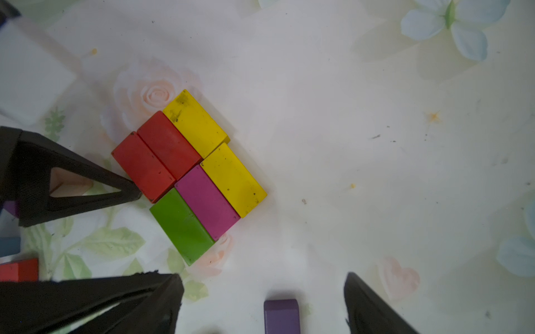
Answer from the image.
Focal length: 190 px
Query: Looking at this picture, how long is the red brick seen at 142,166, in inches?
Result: about 2.4 in
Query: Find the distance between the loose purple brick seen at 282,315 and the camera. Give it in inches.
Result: about 6.2 in
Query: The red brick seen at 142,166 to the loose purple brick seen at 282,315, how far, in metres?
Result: about 0.173 m
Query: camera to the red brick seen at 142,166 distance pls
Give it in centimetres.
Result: about 17.3 cm
